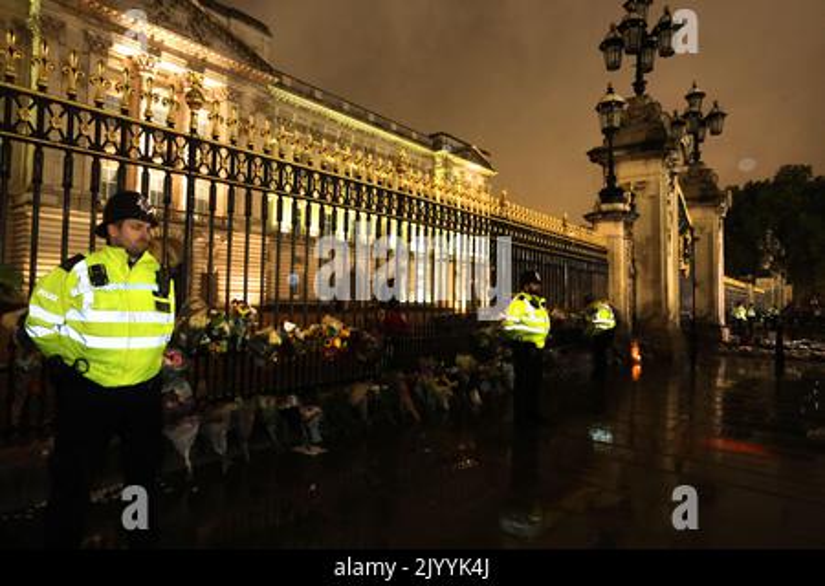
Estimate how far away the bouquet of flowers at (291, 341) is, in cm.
521.3
